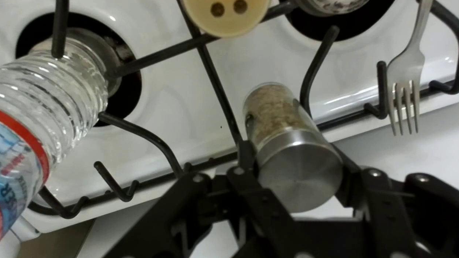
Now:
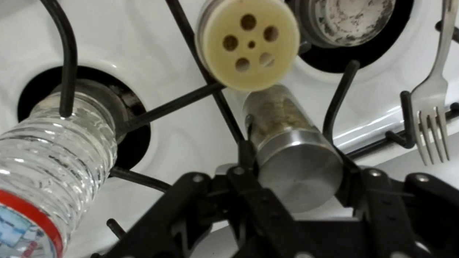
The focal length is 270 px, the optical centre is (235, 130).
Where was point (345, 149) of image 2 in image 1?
[326, 118]
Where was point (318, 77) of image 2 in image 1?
[305, 45]
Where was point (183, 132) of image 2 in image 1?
[172, 88]
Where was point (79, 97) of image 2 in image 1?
[74, 44]
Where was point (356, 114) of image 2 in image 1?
[340, 84]
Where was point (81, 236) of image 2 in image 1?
[72, 180]
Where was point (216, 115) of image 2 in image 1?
[204, 74]
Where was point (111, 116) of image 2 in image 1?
[104, 65]
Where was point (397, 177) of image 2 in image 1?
[374, 151]
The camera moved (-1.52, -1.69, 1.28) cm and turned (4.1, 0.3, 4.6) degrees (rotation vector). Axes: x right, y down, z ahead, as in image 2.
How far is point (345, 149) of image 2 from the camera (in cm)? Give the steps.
In image 1: (326, 118)
Lens distortion: small
Corrected for the turn = (326, 118) rotated by (-4.1, -0.3, -4.6) degrees = (324, 130)
Shift in x = 324 − 345 = -21 px
Pixels from centre = 324 − 235 = 89 px
Depth = (focal length × move right − pixels from centre × move ahead) / shift = (270 × (-1.52) − 89 × 1.28) / (-21) = (-410.4 − 113.92) / (-21) = -524.32 / (-21) = 25.0 cm
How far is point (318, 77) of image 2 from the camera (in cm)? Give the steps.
In image 1: (305, 45)
Lens distortion: small
Corrected for the turn = (305, 45) rotated by (-4.1, -0.3, -4.6) degrees = (296, 61)
Shift in x = 296 − 318 = -22 px
Pixels from centre = 296 − 235 = 61 px
Depth = (focal length × move right − pixels from centre × move ahead) / shift = (270 × (-1.52) − 61 × 1.28) / (-22) = (-410.4 − 78.08) / (-22) = -488.48 / (-22) = 22.2 cm
